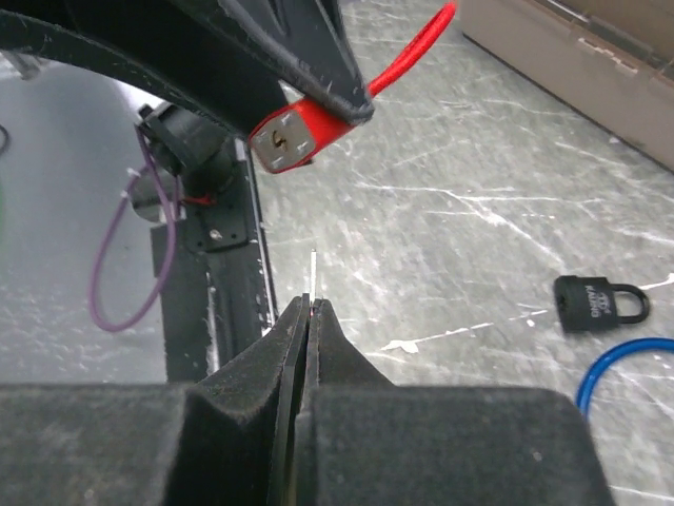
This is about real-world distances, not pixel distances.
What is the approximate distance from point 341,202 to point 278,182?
84mm

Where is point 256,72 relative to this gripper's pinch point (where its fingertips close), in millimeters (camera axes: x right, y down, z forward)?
(-24, -91, 33)

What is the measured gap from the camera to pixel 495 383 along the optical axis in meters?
0.455

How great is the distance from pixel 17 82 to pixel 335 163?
495 mm

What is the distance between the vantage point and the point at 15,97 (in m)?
0.642

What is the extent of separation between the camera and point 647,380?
446mm

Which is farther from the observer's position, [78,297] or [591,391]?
[78,297]

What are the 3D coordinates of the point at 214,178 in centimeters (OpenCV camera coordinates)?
(-14.2, -8.6, 52.4)

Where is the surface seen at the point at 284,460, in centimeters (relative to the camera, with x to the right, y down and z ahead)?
(-0.7, 2.8, 6.2)

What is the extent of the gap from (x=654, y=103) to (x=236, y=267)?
1.569 feet

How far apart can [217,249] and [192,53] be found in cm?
37.4

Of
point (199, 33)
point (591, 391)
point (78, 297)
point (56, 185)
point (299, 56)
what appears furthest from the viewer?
point (56, 185)

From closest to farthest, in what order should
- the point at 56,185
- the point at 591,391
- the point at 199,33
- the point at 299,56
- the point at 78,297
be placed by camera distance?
1. the point at 299,56
2. the point at 199,33
3. the point at 591,391
4. the point at 78,297
5. the point at 56,185

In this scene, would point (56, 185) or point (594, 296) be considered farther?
point (56, 185)

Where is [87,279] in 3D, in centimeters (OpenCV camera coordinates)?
(-29.0, 3.1, 52.3)

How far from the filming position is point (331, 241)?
526 millimetres

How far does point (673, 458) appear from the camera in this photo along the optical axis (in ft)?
1.377

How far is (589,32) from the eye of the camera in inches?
18.70

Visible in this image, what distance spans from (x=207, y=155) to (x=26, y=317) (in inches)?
11.25

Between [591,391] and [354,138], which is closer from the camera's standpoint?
[591,391]

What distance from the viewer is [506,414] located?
1.27 inches

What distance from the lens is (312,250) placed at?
1.717 feet

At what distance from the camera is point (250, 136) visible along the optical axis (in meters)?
0.166

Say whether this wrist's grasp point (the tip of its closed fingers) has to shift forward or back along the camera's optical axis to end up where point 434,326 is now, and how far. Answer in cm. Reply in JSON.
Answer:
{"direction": "forward", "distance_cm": 33.2}

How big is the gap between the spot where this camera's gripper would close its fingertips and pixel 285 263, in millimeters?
373

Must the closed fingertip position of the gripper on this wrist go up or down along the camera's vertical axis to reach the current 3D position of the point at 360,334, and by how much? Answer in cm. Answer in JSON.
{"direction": "down", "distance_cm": 6.8}

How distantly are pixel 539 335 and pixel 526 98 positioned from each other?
1.002 feet
